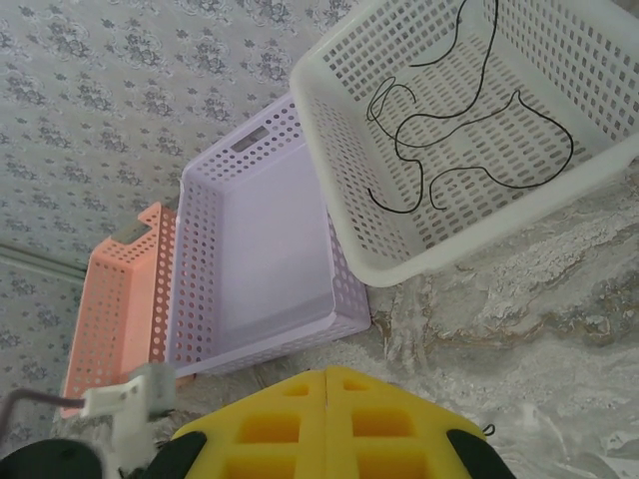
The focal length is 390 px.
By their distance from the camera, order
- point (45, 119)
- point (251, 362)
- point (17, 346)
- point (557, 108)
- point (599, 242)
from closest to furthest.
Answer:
point (599, 242), point (557, 108), point (251, 362), point (45, 119), point (17, 346)

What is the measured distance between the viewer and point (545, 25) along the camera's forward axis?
0.352 metres

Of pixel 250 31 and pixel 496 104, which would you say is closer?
pixel 496 104

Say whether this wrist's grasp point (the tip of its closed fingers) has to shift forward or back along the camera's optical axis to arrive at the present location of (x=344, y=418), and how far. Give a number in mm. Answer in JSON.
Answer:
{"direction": "back", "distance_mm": 26}

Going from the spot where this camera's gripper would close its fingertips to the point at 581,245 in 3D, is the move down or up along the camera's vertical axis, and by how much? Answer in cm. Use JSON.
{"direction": "up", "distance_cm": 3.0}

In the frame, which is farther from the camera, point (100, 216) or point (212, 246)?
point (100, 216)

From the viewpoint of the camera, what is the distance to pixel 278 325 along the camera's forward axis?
1.619 ft

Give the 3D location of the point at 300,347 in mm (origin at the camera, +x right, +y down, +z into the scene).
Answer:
(-24, 123, 444)

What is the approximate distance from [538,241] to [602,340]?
9.5cm

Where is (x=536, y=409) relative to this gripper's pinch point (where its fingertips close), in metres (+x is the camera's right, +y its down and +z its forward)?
(0.170, 0.099, 0.212)

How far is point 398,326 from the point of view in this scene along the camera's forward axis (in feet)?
1.313

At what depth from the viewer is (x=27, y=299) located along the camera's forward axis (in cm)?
84.3

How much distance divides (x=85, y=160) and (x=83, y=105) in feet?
0.400

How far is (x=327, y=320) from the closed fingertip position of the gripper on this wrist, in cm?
26.3

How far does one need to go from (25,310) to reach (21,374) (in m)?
0.133

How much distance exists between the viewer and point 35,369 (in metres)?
0.805

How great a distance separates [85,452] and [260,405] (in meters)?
0.210

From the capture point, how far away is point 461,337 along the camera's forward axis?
0.360 metres

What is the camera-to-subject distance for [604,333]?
0.979 ft

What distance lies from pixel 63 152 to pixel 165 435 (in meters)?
0.482

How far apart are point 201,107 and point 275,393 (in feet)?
1.965

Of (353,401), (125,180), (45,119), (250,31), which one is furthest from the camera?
(125,180)

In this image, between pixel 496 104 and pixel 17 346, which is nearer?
pixel 496 104

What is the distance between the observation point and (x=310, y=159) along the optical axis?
0.574 m

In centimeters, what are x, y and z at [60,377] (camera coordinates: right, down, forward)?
(-56.6, 29.9, 83.8)

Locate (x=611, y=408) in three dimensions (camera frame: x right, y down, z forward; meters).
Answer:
(0.211, 0.122, 0.280)

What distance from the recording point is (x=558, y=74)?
1.194 feet
